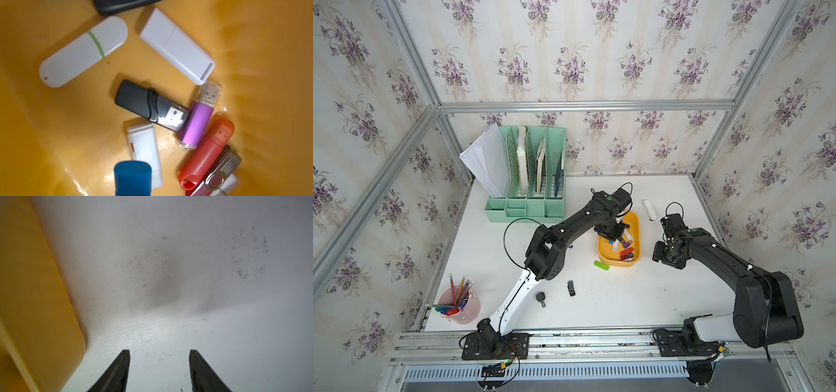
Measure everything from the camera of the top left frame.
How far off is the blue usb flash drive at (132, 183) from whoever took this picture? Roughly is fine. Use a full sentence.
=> Along the camera's viewing axis, the blue usb flash drive at (132, 183) is 7 cm out.
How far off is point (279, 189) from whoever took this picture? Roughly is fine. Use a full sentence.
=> Along the camera's viewing axis, point (279, 189) is 13 cm out.
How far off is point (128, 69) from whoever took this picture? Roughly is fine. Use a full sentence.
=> Along the camera's viewing axis, point (128, 69) is 11 cm out.
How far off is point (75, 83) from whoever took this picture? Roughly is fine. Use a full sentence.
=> Along the camera's viewing axis, point (75, 83) is 10 cm out.
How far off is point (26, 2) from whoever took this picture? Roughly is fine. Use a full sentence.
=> Along the camera's viewing axis, point (26, 2) is 9 cm out.
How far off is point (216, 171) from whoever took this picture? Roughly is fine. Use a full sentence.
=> Along the camera's viewing axis, point (216, 171) is 15 cm out.
